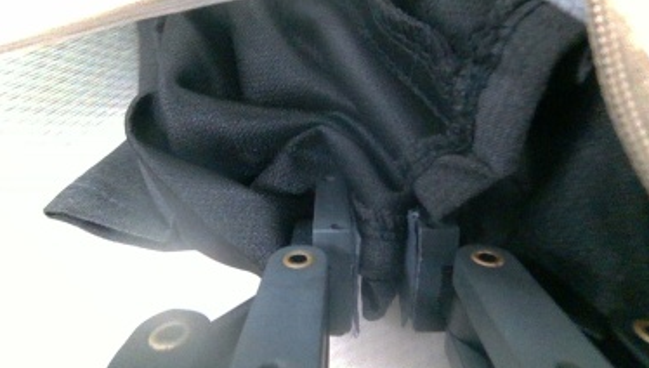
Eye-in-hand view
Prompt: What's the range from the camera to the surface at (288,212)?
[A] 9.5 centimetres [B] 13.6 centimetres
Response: A

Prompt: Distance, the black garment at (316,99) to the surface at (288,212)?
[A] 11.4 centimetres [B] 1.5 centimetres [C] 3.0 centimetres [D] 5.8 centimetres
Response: C

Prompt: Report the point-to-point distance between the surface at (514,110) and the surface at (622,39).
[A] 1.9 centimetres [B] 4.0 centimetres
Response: A

